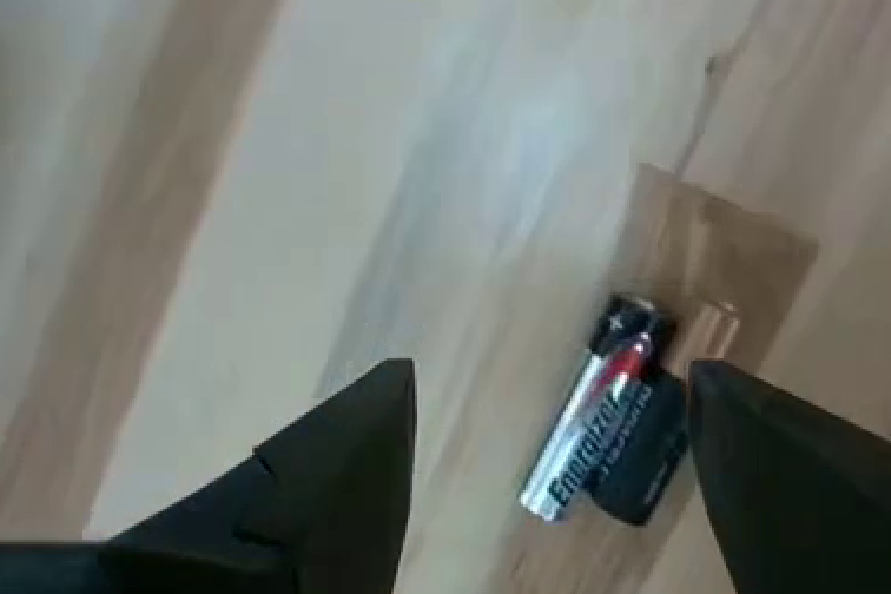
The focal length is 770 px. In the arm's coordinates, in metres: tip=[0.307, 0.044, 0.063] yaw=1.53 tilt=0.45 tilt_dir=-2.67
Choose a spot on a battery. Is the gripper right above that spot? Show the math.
Battery: pixel (632, 328)
Spot straight below the gripper: (591, 367)
Error right in the picture ≈ 0.009 m
Error up in the picture ≈ 0.008 m
Picture right, in the arm's axes = (cos(yaw), sin(yaw)) = (cos(1.53), sin(1.53)) = (0.041, 0.999)
Picture up, in the arm's axes = (-sin(yaw), cos(yaw)) = (-0.999, 0.041)
Move = error right × picture right + error up × picture up = 0.009 × (0.041, 0.999) + 0.008 × (-0.999, 0.041) = (-0.008, 0.009) m
New position = tip + move = (0.307, 0.044) + (-0.008, 0.009) = (0.299, 0.053) m
Distance to move = √((-0.008)² + 0.009²) = 0.012 m
Lined up (within 0.02 m)? 0.012 < 0.02, so yes
